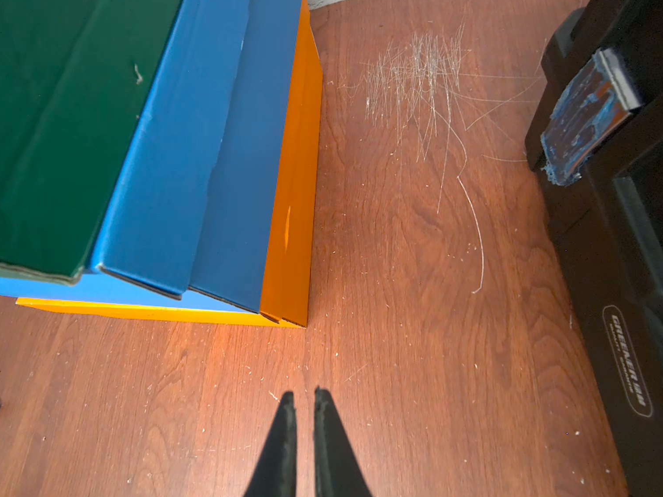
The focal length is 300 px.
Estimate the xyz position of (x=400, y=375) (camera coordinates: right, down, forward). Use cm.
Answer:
(5.9, 10.4, 26.8)

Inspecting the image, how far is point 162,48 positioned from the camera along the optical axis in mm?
110

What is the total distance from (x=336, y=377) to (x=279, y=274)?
0.378 feet

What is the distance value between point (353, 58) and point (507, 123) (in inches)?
8.33

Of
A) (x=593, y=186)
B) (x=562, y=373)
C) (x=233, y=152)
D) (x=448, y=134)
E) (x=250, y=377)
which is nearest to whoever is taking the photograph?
(x=233, y=152)

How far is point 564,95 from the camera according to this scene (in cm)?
20.5

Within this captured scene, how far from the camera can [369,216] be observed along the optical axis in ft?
1.055

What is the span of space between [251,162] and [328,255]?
158 millimetres

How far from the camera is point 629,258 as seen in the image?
0.567ft

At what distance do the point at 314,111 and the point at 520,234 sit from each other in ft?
0.804

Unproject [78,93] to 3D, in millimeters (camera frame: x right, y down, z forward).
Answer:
(-76, -43, 83)

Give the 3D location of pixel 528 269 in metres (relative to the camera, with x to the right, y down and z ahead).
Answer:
(0.170, 0.017, 0.272)

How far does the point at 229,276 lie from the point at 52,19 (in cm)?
11.2

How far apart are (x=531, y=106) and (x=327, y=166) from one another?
22.0 cm

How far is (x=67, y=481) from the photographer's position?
309 mm

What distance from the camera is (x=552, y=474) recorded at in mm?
227

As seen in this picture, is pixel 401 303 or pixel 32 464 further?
pixel 32 464

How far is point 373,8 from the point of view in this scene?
1.392 feet

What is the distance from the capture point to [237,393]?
29.5cm

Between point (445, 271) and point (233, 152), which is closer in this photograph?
point (233, 152)

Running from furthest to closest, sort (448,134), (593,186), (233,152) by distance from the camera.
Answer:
(448,134)
(593,186)
(233,152)

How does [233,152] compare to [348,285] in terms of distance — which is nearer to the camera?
[233,152]

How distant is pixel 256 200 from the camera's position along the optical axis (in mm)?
186
